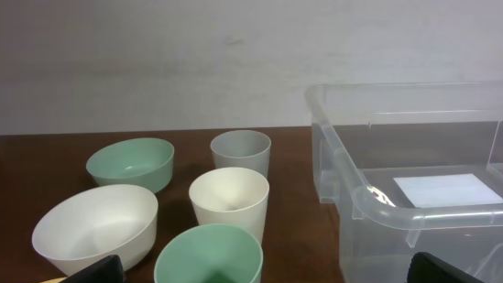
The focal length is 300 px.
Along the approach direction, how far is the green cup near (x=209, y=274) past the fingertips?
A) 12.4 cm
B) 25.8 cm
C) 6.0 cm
A
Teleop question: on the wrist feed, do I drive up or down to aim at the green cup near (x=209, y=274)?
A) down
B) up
A
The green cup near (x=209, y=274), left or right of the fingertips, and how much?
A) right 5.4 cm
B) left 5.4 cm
B
